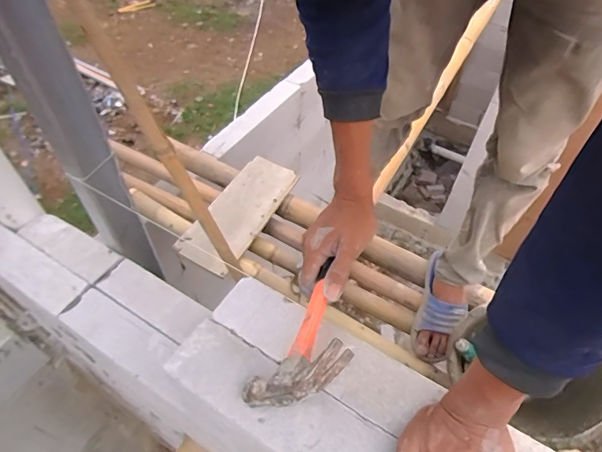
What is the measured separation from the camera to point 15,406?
1.23 m

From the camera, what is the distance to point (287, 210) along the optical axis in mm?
1210

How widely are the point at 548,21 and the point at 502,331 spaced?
44.2 cm

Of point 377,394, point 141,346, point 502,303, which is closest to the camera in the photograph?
point 502,303

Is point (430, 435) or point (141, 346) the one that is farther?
point (141, 346)

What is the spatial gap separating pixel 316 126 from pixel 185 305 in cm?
167.7

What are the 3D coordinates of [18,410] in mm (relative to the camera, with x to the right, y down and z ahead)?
(-846, 551, 1236)

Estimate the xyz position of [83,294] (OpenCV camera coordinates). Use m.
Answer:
(-0.386, 0.123, 0.732)

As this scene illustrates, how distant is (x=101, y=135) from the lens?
649mm

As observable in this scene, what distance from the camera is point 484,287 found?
104.1 cm

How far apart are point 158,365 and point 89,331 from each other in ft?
0.47

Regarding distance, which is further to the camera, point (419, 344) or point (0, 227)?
point (419, 344)

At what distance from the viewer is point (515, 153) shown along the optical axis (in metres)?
0.66

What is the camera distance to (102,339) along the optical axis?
67.9cm

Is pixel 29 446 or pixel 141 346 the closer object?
pixel 141 346

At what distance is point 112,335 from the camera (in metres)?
0.68

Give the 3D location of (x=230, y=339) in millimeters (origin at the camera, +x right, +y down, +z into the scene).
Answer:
(-81, 131, 471)

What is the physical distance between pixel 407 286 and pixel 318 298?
26.46 inches

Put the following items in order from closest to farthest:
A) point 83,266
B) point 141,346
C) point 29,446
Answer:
point 141,346
point 83,266
point 29,446

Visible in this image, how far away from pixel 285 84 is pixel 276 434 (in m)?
1.70

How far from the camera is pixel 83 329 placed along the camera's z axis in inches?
27.23

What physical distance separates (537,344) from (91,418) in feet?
5.71

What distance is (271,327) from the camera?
1.583 feet
